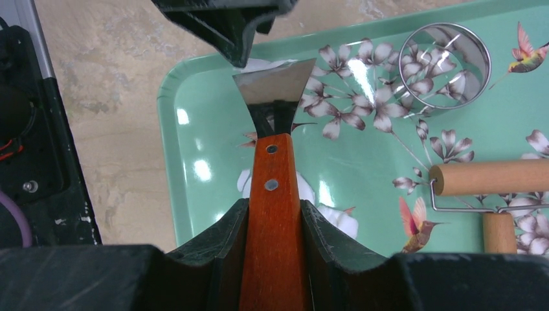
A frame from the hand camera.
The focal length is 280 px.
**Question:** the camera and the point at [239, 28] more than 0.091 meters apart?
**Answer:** yep

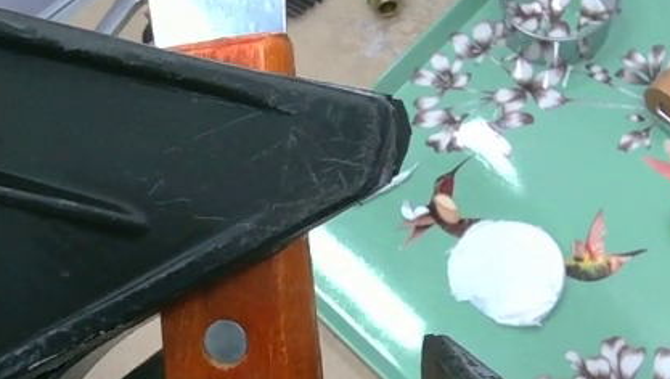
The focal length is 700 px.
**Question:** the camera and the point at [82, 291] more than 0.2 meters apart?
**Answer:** nope

